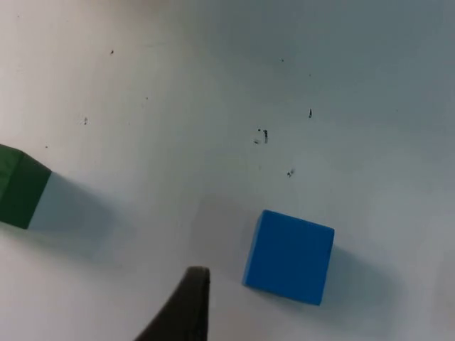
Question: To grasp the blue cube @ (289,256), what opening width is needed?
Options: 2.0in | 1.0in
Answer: 2.0in

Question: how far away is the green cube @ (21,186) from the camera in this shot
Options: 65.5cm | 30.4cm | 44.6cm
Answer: 30.4cm

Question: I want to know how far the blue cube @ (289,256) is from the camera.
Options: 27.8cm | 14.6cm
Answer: 27.8cm

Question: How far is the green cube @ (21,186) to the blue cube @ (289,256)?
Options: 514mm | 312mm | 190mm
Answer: 190mm

